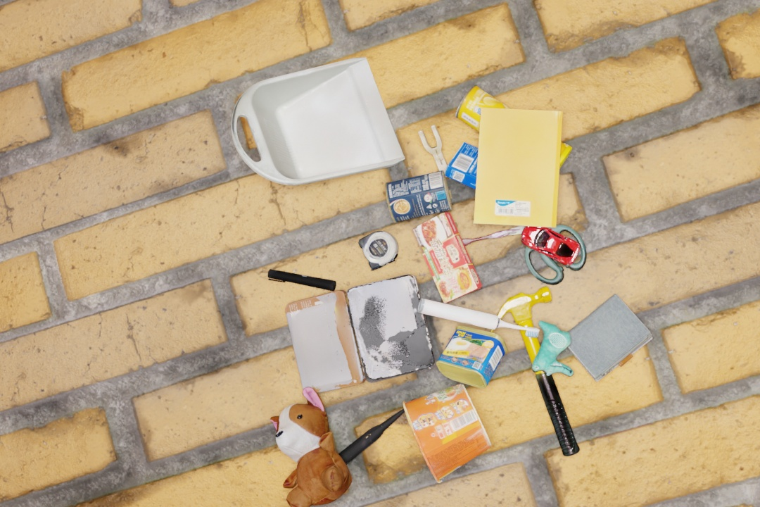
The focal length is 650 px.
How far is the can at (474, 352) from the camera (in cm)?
113.7
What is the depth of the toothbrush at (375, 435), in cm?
119.4
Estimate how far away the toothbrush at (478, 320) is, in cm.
113.3
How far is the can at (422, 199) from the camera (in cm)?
118.2
